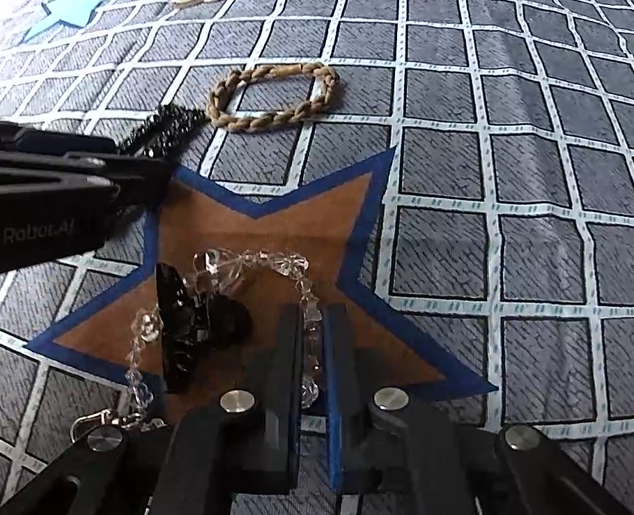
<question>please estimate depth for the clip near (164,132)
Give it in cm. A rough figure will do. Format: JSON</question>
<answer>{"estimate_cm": 19}</answer>
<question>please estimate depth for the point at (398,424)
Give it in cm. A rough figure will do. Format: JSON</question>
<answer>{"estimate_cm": 7}</answer>
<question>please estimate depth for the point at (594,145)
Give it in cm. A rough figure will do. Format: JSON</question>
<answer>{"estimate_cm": 16}</answer>
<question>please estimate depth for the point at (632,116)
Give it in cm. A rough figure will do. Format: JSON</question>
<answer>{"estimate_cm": 17}</answer>
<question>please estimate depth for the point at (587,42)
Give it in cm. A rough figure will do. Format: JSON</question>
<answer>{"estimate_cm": 21}</answer>
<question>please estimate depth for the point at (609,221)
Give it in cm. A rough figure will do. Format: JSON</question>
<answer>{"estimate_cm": 15}</answer>
